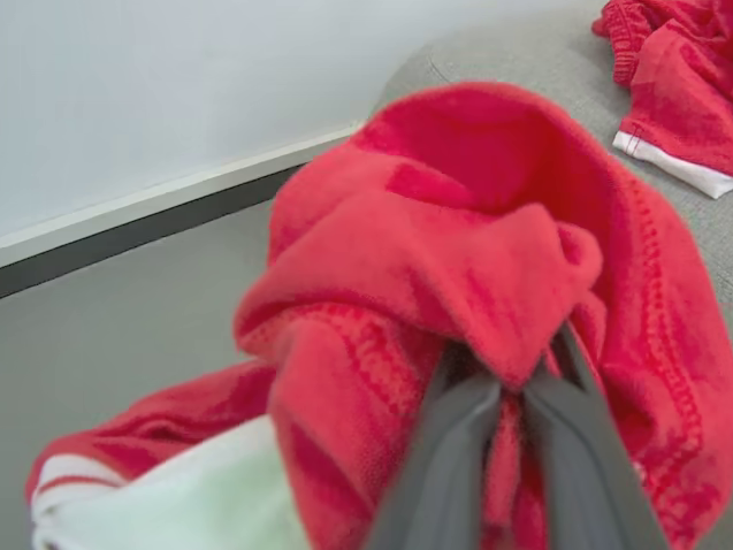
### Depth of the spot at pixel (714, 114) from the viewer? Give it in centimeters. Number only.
33.0

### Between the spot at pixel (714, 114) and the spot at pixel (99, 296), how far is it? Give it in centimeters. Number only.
61.3

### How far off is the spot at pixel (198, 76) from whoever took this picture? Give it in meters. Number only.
0.614

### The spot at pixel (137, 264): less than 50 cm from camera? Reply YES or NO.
NO.

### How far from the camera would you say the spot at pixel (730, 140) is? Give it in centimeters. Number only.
32.5

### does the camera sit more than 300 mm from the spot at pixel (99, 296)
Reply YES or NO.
YES.

